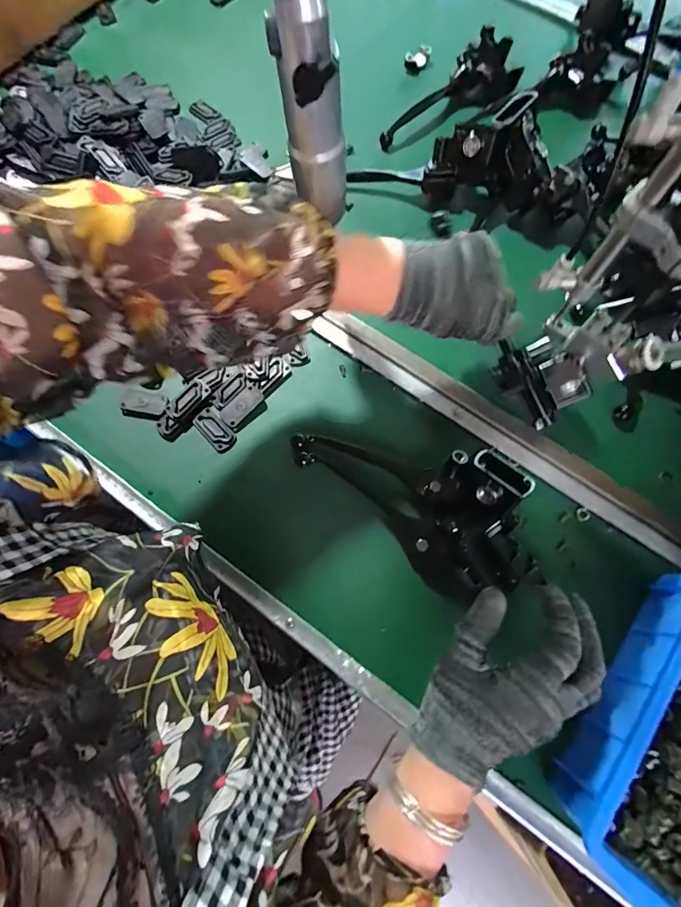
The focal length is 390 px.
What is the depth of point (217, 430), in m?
0.401
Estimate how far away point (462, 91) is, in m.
0.468
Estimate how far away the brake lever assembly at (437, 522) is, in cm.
35.8
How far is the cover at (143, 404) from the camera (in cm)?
40.7
